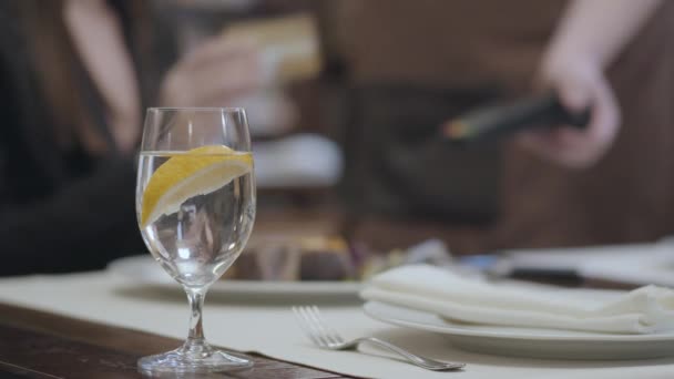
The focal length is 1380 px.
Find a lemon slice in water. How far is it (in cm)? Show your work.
Location: (191, 178)
Opposite edges: (142, 204), (249, 153)
Apparent span = √((249 − 142)² + (204 − 153)²) = 119 px
True span ≈ 7.8 cm
Depth = focal length × true span ÷ apparent span = 1380 × 7.8 ÷ 119 = 90.5 cm
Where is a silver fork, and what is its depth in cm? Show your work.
Location: (339, 344)
Opposite edges: (297, 319), (463, 366)
Apparent span = √((463 − 297)² + (366 − 319)²) = 173 px
True span ≈ 12.7 cm
Depth = focal length × true span ÷ apparent span = 1380 × 12.7 ÷ 173 = 101.3 cm
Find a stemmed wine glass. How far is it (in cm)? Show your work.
Location: (194, 214)
Opposite edges: (194, 371), (196, 108)
Apparent span = √((196 − 194)² + (371 − 108)²) = 263 px
True span ≈ 17.5 cm
Depth = focal length × true span ÷ apparent span = 1380 × 17.5 ÷ 263 = 91.8 cm
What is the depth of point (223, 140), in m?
0.925
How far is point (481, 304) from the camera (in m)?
0.956
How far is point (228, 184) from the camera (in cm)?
91.5
